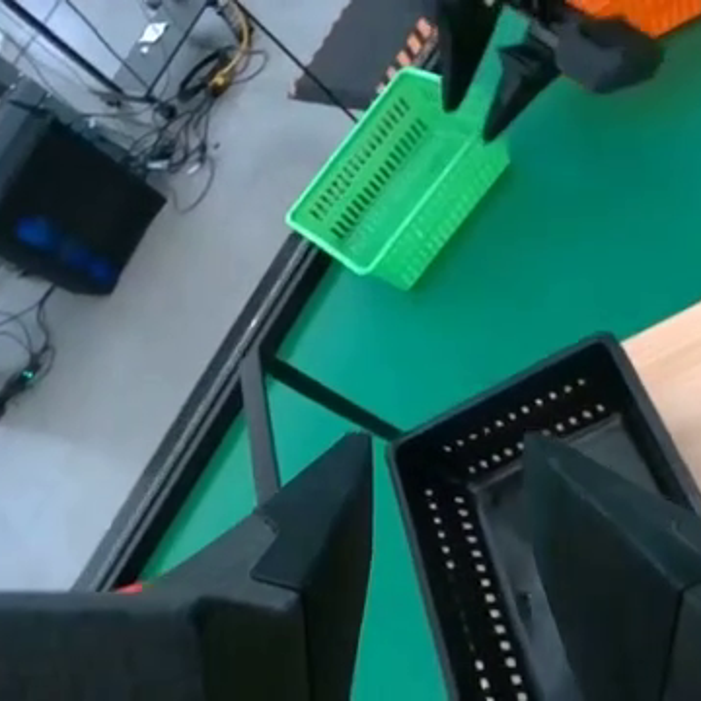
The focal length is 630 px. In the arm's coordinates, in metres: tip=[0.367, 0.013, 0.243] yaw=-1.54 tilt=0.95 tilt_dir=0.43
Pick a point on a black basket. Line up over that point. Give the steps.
Black basket: pixel (575, 398)
Going straight down, the gripper lands at: (667, 614)
Error right in the image ≈ -0.012 m
Error up in the image ≈ 0.084 m
Image right, in the arm's axes = (cos(yaw), sin(yaw)) = (cos(-1.54), sin(-1.54)) = (0.031, -1.000)
Image up, in the arm's axes = (-sin(yaw), cos(yaw)) = (1.000, 0.031)
Move = error right · image right + error up · image up = -0.012 · (0.031, -1.000) + 0.084 · (1.000, 0.031) = (0.084, 0.015) m
Target = tip + move = (0.367, 0.013) + (0.084, 0.015) = (0.451, 0.028) m
Length of the move = √(0.084² + 0.015²) = 0.085 m
Lined up to begin with (within 0.02 m)? 0.085 ≥ 0.02, so no
